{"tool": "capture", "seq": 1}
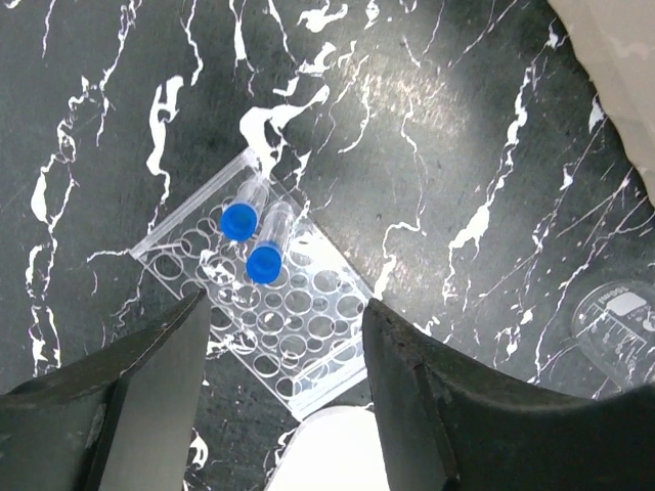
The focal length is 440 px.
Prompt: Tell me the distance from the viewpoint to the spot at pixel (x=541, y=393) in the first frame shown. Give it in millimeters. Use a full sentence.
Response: The photo places the spot at pixel (x=541, y=393) in the first frame shown at a depth of 75 millimetres.

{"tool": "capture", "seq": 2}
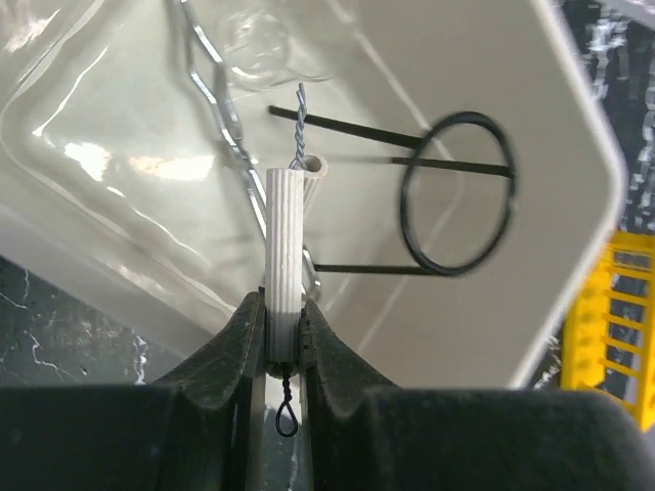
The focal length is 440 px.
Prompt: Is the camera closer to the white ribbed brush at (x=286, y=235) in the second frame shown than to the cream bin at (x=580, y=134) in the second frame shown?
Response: yep

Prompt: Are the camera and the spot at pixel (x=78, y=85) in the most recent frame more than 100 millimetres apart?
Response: yep

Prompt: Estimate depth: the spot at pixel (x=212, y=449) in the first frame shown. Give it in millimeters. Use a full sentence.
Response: The spot at pixel (x=212, y=449) in the first frame shown sits 299 millimetres from the camera.

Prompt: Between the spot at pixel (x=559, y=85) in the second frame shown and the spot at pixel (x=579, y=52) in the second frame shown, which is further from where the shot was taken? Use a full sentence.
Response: Between the spot at pixel (x=559, y=85) in the second frame shown and the spot at pixel (x=579, y=52) in the second frame shown, the one that lies farther from the camera is the spot at pixel (x=579, y=52) in the second frame shown.

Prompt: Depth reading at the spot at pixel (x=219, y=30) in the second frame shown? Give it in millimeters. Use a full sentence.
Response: The range from the camera to the spot at pixel (x=219, y=30) in the second frame shown is 259 millimetres.

